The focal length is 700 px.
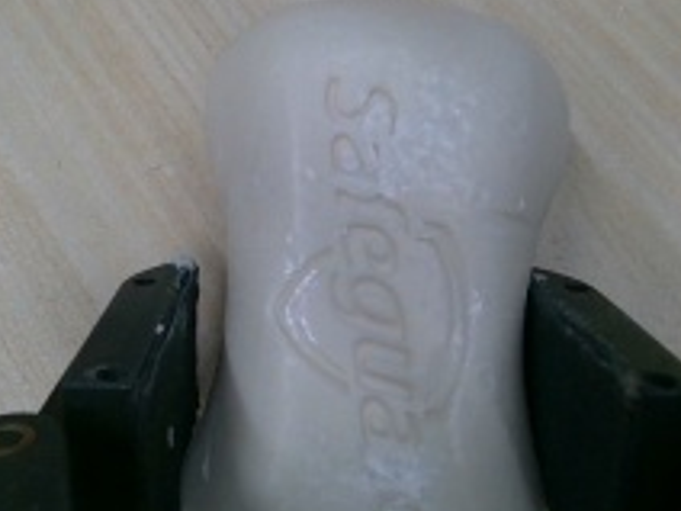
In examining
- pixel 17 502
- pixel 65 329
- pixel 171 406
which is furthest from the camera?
pixel 65 329

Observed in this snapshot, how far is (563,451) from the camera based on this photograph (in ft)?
0.25

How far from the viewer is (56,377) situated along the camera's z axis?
0.11 m

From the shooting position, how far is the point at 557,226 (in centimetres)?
11.8

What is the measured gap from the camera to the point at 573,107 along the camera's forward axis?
0.12 meters

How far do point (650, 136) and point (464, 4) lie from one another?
0.127 feet

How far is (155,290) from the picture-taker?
0.08 meters

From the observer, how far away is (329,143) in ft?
0.25

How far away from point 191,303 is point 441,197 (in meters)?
0.03

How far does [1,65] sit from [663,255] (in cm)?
11.5

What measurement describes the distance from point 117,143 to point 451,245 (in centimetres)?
6.5

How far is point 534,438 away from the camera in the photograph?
83 millimetres

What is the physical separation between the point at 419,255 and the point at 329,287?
10 millimetres

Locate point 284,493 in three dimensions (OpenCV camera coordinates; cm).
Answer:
(-0.6, 2.4, 7.0)

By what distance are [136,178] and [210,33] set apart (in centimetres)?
2.9

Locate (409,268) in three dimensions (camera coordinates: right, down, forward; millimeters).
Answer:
(7, 1, 75)

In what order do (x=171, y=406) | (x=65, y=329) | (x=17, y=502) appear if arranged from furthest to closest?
(x=65, y=329)
(x=171, y=406)
(x=17, y=502)

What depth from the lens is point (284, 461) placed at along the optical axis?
0.07m

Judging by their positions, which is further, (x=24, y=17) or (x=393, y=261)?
(x=24, y=17)

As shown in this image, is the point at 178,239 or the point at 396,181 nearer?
the point at 396,181

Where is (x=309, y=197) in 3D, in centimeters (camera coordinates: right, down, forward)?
(-0.3, -0.6, 7.6)

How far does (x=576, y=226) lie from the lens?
118 millimetres
